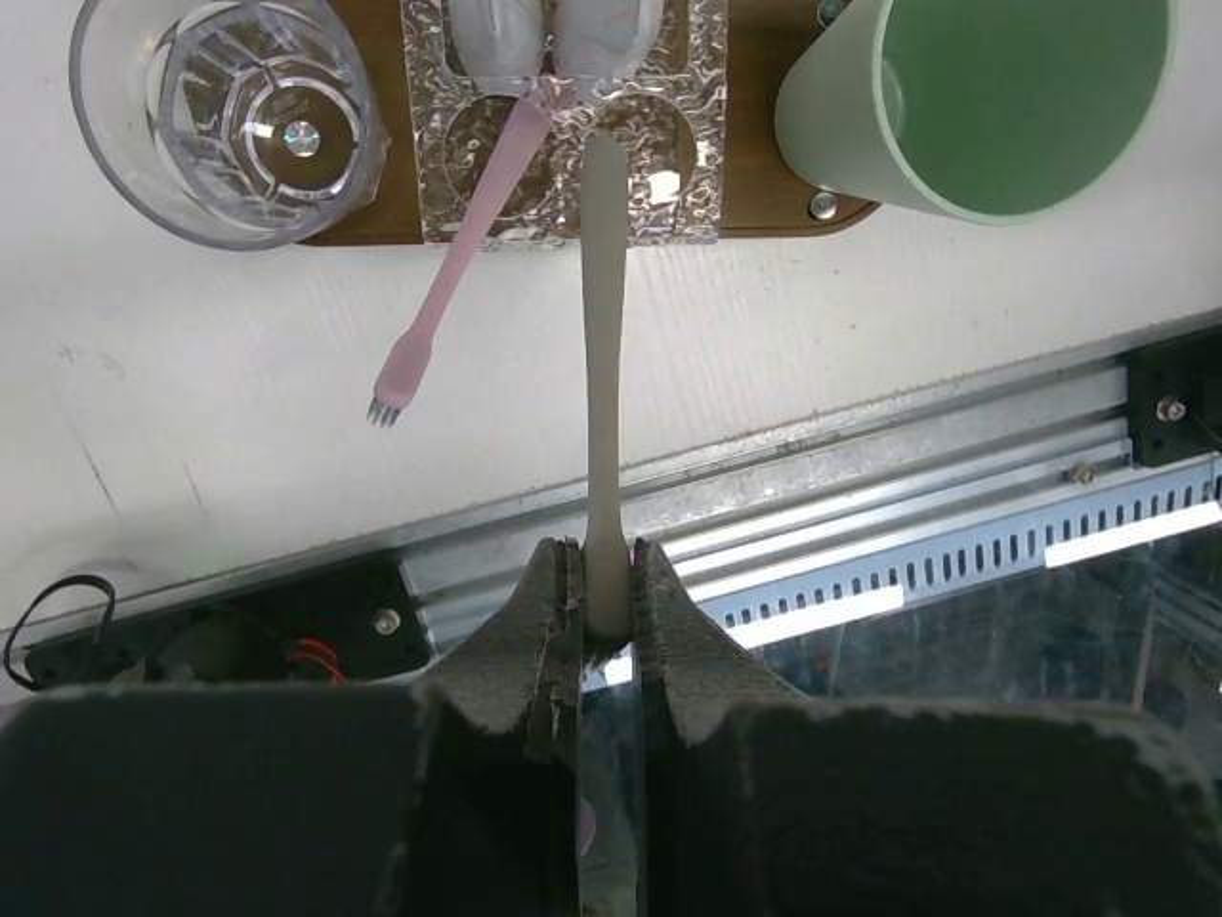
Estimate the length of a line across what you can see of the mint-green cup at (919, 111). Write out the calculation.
Physical size ≈ 13.3 cm
Edge pixels: (776, 111), (1148, 111)
Size in the image = 1148 - 776 = 372 px
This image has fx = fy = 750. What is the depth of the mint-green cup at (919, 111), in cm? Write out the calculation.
Distance from the camera = focal length * physical size / size in the image = 750 * 13.3 / 372 = 26.8 cm
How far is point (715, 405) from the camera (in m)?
0.38
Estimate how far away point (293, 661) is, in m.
0.40
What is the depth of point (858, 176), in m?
0.25
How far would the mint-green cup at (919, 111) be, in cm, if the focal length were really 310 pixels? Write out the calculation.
Distance from the camera = focal length * physical size / size in the image = 310 * 13.3 / 372 = 11.1 cm
